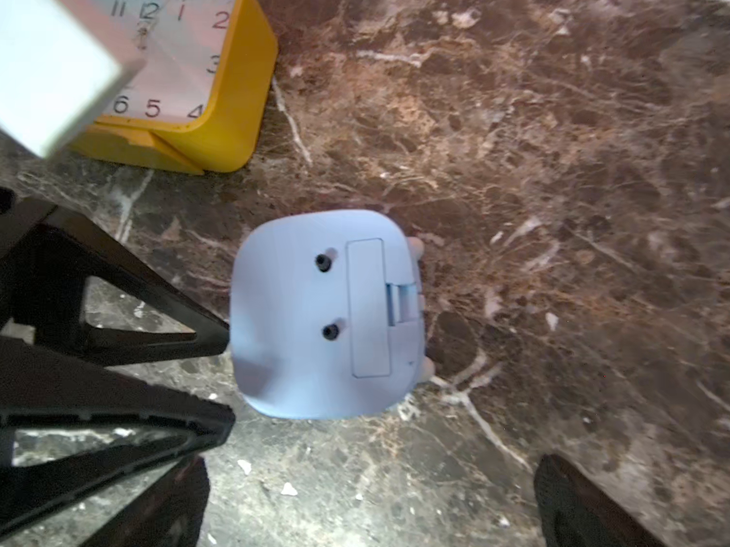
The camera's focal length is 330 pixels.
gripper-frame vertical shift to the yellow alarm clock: 0.08 m up
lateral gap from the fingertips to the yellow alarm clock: 0.11 m left
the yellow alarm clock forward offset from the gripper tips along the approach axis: 0.14 m
